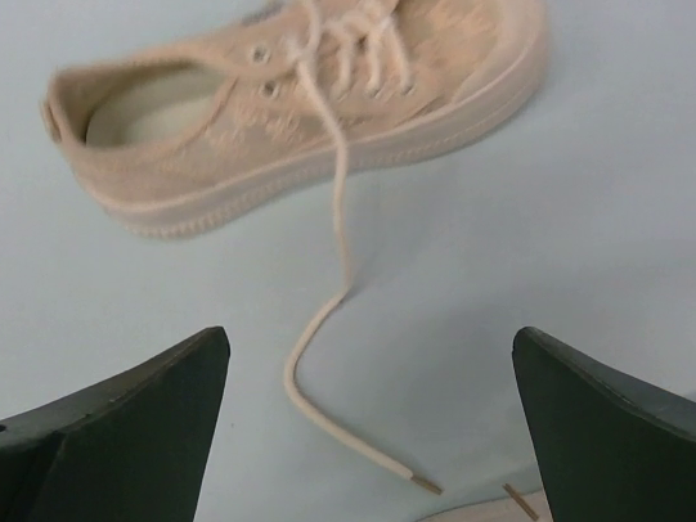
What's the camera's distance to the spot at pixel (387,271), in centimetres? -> around 27.5 cm
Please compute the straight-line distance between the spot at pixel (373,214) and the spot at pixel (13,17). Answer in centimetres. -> around 24.1 cm
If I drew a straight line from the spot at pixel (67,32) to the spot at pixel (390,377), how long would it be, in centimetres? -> around 27.2 cm
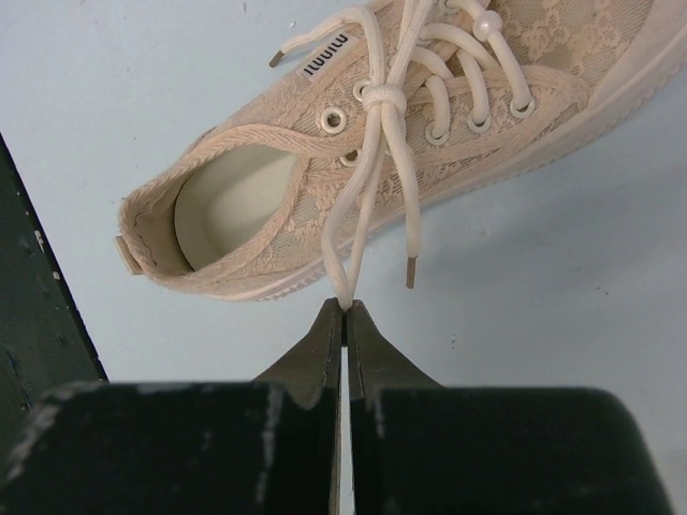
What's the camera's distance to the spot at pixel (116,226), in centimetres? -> around 25.6 cm
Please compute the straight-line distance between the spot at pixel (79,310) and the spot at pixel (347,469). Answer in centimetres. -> around 24.0 cm
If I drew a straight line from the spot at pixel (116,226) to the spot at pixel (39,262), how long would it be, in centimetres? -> around 6.5 cm
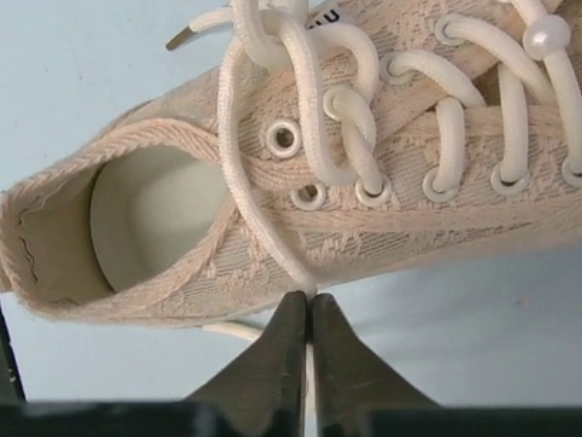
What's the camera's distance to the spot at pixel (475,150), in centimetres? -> around 12.8 cm
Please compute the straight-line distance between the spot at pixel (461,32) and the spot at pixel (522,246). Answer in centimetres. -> around 5.4 cm
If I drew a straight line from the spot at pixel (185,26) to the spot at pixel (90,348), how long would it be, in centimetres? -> around 15.3 cm
